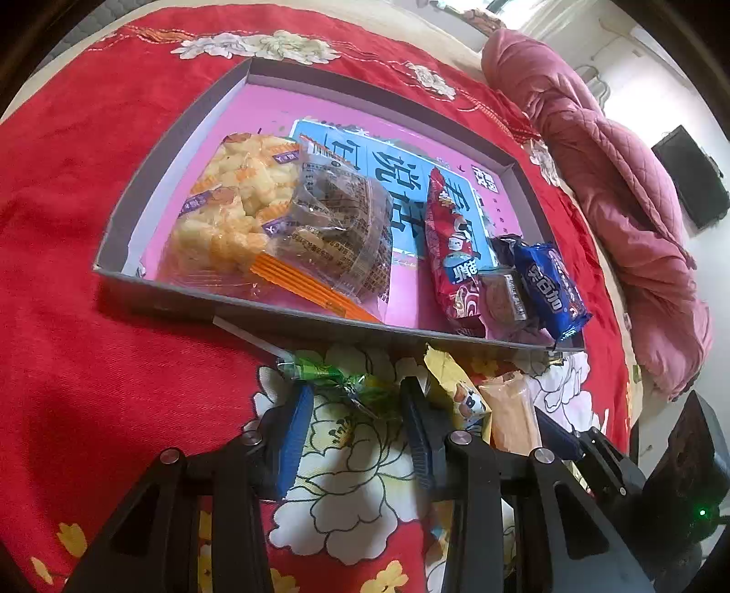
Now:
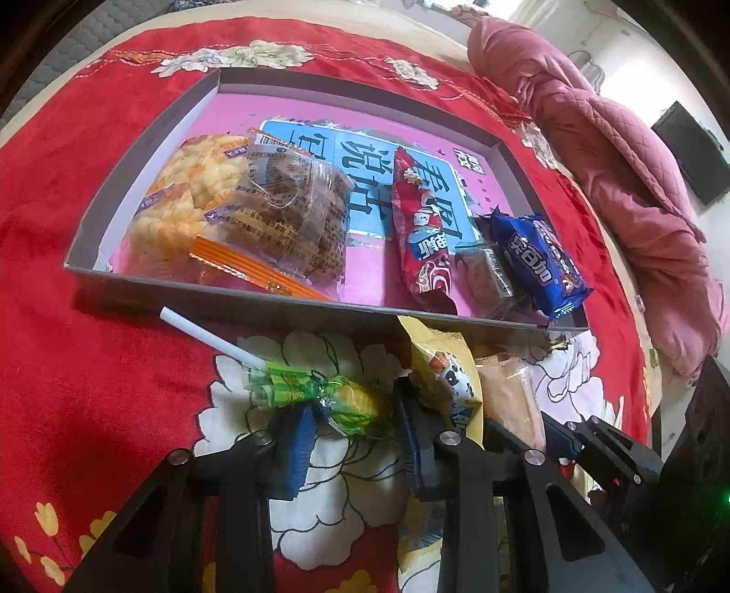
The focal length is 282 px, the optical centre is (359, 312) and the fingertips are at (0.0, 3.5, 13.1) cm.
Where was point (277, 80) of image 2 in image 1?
[305, 77]
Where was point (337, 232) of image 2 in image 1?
[386, 254]
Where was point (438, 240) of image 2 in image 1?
[470, 266]
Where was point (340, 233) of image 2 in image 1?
[388, 254]
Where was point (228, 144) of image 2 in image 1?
[275, 148]
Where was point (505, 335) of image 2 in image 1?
[513, 351]
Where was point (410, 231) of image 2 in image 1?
[445, 255]
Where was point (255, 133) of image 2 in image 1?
[306, 141]
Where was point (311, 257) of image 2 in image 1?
[364, 278]
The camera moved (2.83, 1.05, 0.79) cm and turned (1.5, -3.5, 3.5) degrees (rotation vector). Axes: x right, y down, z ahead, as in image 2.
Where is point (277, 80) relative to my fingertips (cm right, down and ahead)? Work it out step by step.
In image 1: (305, 77)
Lens distortion: too large to triangulate
Estimated depth ≈ 18.1 cm
Right of the camera ≈ -7.4 cm
Down from the camera ≈ -20.8 cm
From the fingertips = (right, down, depth) − fingertips = (-7.4, -20.8, 18.1) − (0.0, 3.5, 13.1) = (-7.4, -24.3, 5.0) cm
Between the fingers? no
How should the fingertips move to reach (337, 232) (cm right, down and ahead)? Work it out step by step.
In image 1: (386, 254)
Lens distortion: small
Without the rotation = (386, 254) rotated by (-1.5, 3.5, -3.5) degrees = (400, 259)
Shift in x = 400 − 337 = 63 px
Pixels from centre = 400 − 359 = 41 px
Depth = (focal length × move right − pixels from centre × move ahead) / shift = (282 × 2.83 − 41 × 0.79) / 63 = (798.06 − 32.39) / 63 = 765.67 / 63 = 12.2 cm
Right of the camera = (x − centre x) × depth / focal length = (337 − 359) × 12.2 / 282 = -1.0 cm
Down from the camera = (y − centre y) × depth / focal length = (232 − 312) × 12.2 / 282 = -3.5 cm
From the fingertips = (right, down, depth) − fingertips = (-1.0, -3.5, 12.2) − (0.0, 3.5, 13.1) = (-1.0, -7.0, -0.9) cm
Between the fingers? no
